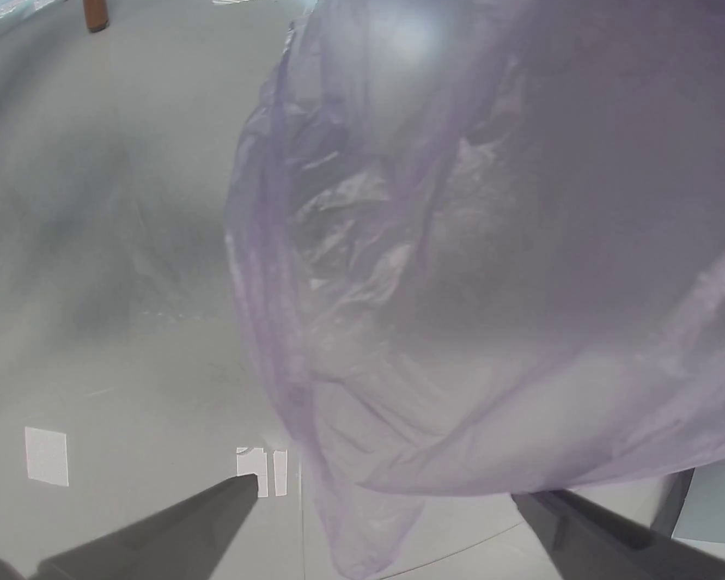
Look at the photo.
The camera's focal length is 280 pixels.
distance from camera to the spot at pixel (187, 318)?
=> 18.6cm or so.
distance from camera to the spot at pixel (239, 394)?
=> 18.4cm or so.
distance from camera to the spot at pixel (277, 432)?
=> 18.3cm or so.
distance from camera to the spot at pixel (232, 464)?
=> 17.5cm or so.
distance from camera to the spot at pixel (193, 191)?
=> 20.1cm or so.
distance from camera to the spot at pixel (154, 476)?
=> 15.4cm or so.
